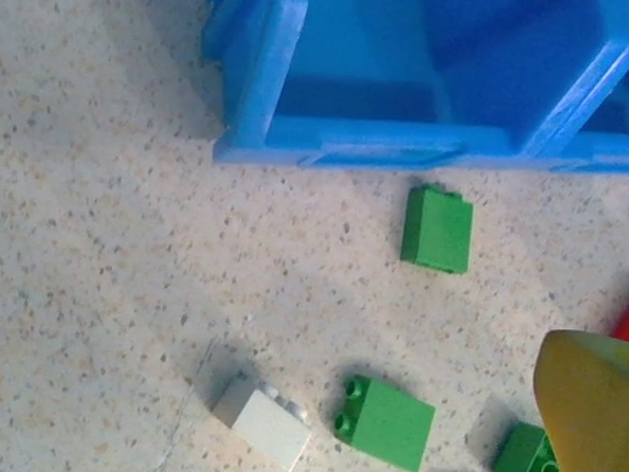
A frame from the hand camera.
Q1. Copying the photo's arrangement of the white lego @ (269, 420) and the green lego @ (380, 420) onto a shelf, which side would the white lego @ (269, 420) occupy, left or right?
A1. left

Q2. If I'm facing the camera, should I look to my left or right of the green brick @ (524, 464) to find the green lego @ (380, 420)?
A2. right

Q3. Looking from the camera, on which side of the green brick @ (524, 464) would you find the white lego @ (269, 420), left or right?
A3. left

